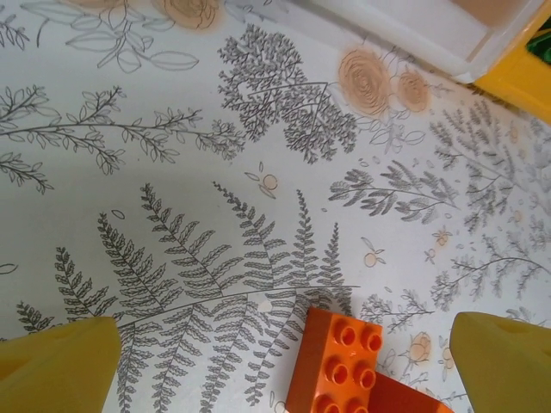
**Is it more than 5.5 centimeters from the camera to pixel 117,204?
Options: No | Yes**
Yes

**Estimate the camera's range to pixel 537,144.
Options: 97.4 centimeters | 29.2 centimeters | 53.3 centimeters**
29.2 centimeters

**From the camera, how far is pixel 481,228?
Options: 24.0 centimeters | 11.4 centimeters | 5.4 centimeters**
24.0 centimeters

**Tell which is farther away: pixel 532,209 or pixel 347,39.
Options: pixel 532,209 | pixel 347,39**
pixel 532,209

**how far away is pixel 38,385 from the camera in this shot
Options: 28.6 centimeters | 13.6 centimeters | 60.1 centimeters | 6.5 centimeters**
6.5 centimeters

